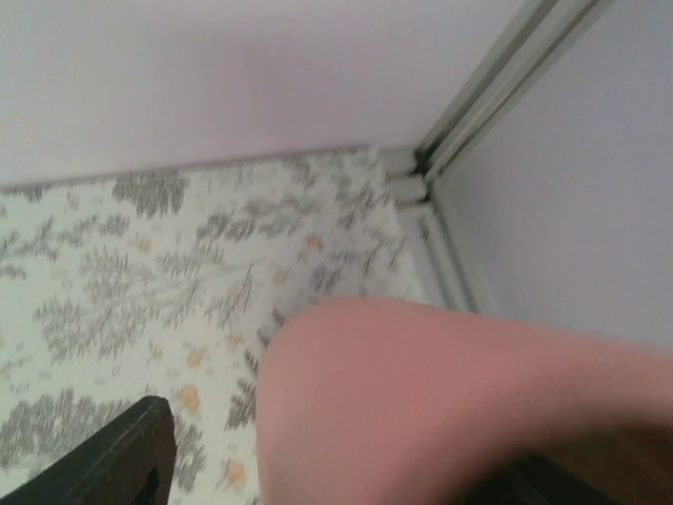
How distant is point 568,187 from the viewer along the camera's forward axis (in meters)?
0.318

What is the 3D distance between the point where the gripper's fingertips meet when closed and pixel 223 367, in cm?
24.0

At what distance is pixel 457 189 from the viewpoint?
0.425 m

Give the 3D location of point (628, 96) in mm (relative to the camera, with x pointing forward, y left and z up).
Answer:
(270, -164, 88)

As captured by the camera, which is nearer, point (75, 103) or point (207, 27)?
point (207, 27)

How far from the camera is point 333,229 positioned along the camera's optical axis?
14.88 inches

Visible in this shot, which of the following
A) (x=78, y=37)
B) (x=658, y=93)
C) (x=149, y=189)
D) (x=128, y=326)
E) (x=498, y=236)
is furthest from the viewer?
(x=498, y=236)

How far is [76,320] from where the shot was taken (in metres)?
0.302

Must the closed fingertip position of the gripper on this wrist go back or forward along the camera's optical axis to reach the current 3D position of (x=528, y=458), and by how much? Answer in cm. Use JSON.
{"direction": "back", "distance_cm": 2.9}

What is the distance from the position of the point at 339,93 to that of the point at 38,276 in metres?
0.255

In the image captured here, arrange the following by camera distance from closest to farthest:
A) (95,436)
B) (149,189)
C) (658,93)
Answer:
(95,436), (658,93), (149,189)

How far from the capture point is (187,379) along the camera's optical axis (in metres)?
0.308

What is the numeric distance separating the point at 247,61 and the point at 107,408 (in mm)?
244

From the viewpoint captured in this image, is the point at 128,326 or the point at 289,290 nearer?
the point at 128,326

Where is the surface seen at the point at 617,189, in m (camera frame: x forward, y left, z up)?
(0.285, -0.168, 0.037)

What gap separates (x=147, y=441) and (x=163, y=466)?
11mm

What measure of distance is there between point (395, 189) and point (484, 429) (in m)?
0.365

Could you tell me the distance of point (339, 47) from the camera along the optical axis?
28.7cm

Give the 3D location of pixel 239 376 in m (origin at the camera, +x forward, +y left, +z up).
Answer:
(0.318, 0.070, -0.089)

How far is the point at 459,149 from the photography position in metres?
0.411

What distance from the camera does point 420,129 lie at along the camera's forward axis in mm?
421

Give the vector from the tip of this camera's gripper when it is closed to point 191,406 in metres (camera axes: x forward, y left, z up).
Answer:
(0.208, 0.094, -0.072)

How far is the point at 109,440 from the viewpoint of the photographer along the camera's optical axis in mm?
68

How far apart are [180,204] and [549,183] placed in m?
0.275

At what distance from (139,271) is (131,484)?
0.925 ft

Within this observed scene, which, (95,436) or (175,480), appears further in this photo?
(175,480)

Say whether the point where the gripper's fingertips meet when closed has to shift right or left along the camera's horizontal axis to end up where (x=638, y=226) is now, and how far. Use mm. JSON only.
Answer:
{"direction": "right", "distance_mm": 182}
